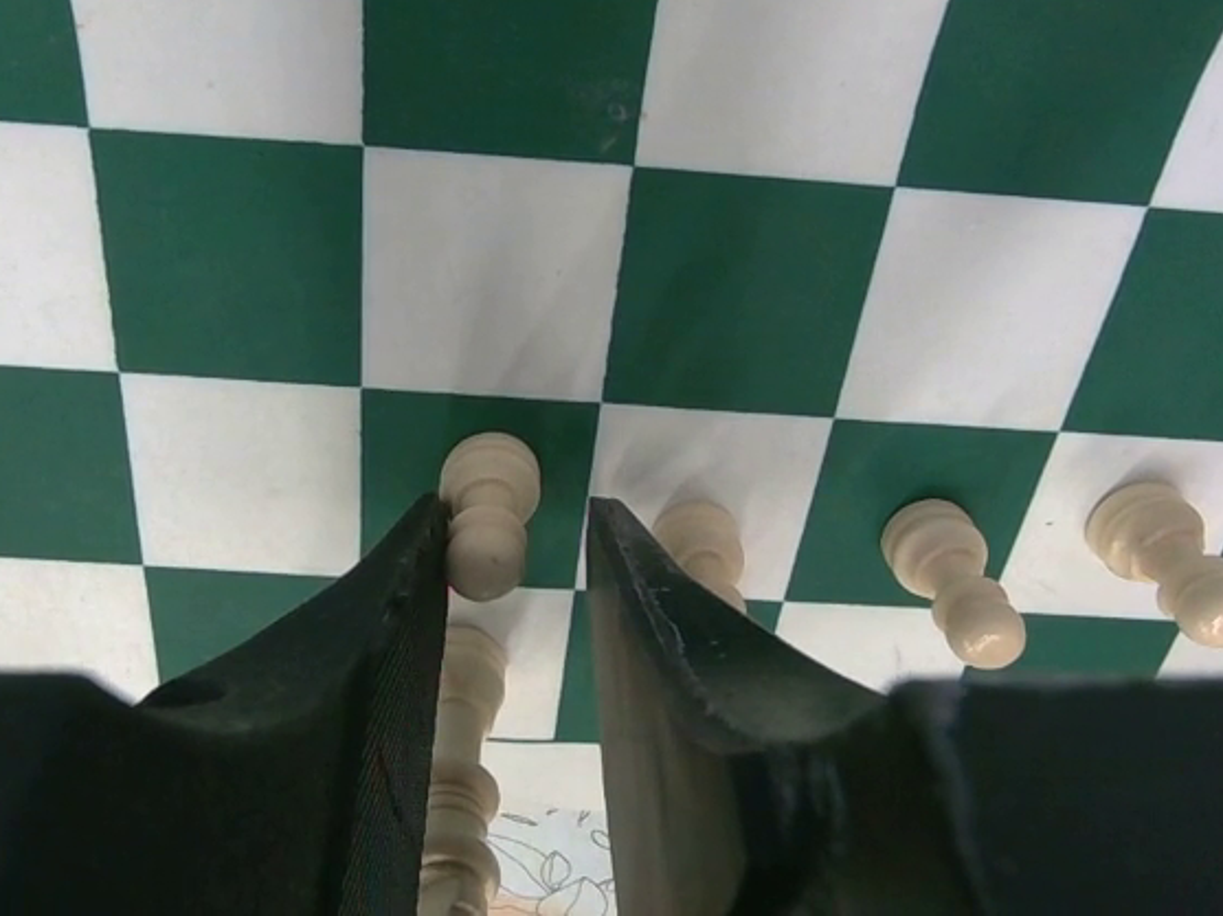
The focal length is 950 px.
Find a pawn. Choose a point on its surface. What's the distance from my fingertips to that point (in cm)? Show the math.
Where the fingertips would meet: pixel (519, 516), depth ≈ 14.9 cm
Pawn: pixel (932, 543), depth ≈ 15.1 cm
Forward = object depth − fingertip depth = 15.1 − 14.9 = 0.2 cm
Right of the fingertips ≈ 6.6 cm
Down from the fingertips ≈ 0.5 cm
Total distance = √(forward² + right² + down²) = √(0.2² + 6.6² + 0.5²) = 6.6 cm
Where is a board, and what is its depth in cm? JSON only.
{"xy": [848, 190], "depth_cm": 13.2}
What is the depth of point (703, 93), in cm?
12.6
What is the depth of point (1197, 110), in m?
0.127
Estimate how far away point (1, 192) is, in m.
0.131
